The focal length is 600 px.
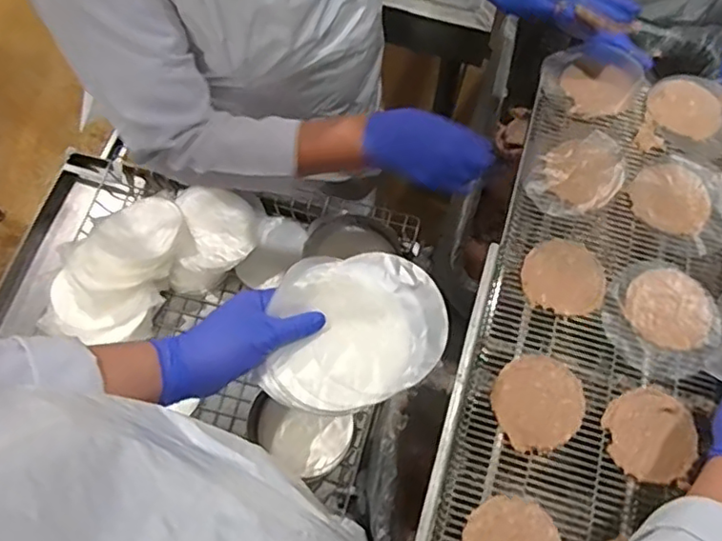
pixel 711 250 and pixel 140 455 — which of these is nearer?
pixel 140 455

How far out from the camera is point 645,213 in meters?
0.67

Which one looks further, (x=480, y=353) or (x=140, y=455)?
(x=480, y=353)

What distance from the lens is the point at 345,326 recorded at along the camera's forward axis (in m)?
0.54

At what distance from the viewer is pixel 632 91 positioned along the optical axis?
721 millimetres

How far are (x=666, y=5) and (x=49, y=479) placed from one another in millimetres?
1203

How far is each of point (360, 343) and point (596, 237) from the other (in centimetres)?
31.8

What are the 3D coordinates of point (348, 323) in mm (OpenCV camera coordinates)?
(-10, 46, 536)

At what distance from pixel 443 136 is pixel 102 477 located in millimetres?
499

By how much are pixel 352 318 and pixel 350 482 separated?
431 millimetres

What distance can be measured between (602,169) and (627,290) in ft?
0.49

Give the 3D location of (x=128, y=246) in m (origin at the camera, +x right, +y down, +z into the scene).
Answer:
(-0.349, -0.038, 0.934)

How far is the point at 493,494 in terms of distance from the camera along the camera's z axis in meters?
0.57

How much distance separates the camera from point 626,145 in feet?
2.26

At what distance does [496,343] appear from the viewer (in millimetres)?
628

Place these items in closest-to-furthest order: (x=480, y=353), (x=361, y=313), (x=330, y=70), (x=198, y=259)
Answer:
(x=361, y=313) < (x=480, y=353) < (x=330, y=70) < (x=198, y=259)

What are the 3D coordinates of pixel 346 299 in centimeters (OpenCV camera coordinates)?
(-1.2, 2.5, 53.8)

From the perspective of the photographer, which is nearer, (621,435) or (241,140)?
(621,435)

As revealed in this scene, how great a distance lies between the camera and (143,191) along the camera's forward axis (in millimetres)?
1038

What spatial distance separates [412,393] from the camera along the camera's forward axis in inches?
31.91

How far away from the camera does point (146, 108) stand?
2.065ft

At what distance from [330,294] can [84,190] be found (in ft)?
2.23

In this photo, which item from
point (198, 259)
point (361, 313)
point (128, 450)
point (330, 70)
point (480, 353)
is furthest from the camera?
point (198, 259)
